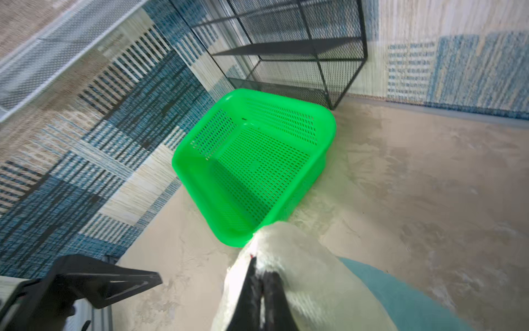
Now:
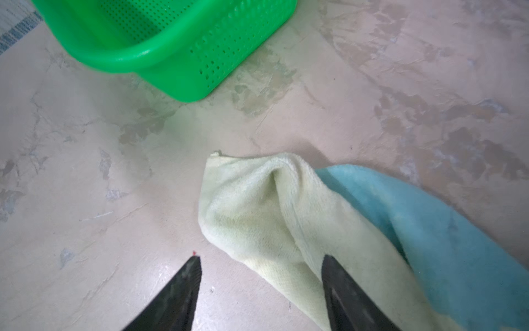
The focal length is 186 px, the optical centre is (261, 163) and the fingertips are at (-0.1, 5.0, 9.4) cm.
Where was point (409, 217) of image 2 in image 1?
out of view
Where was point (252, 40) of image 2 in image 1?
[304, 190]
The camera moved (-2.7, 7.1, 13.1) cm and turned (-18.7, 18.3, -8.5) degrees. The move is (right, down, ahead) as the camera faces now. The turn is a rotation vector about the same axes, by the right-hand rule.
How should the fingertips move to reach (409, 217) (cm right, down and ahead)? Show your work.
In image 1: out of view, so can't triangulate
Depth by eye ≈ 12.9 cm
Right of the camera ≈ 10.3 cm
Down from the camera ≈ 3.5 cm
From the fingertips = (right, down, depth) - fingertips = (10.3, 3.5, 12.9) - (-0.1, 5.0, 9.4) = (10.4, -1.5, 3.5) cm
Between the fingers? no
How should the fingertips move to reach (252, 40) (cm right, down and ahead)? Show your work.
In image 1: (304, 190)
Lens distortion: small, but non-square pixels can throw off triangulation
Depth by eye ≈ 20.6 cm
Right of the camera ≈ -1.0 cm
Down from the camera ≈ -12.7 cm
From the fingertips = (right, down, depth) - fingertips = (-1.0, -12.7, 20.6) - (-0.1, 5.0, 9.4) = (-0.9, -17.7, 11.2) cm
Between the fingers? no
